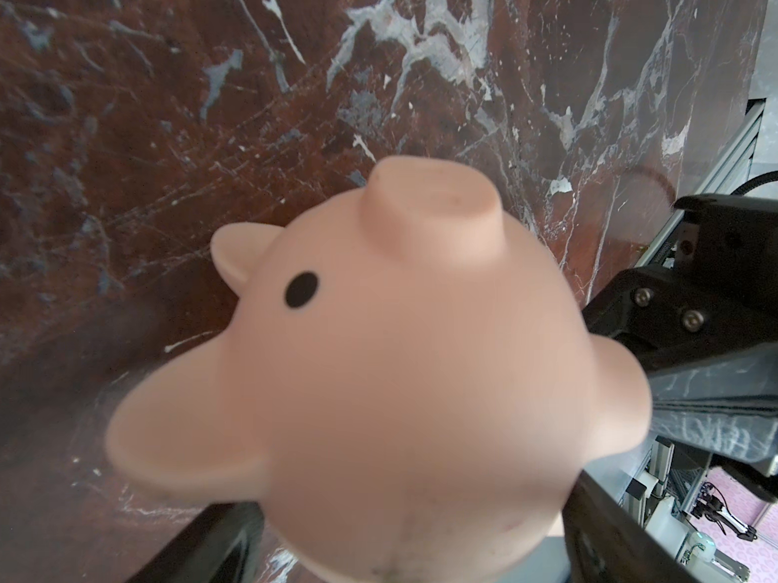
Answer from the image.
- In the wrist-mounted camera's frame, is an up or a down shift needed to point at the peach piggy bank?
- Up.
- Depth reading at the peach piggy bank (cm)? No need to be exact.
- 6cm.
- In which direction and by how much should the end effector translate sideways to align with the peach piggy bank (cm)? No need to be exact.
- 1cm left.
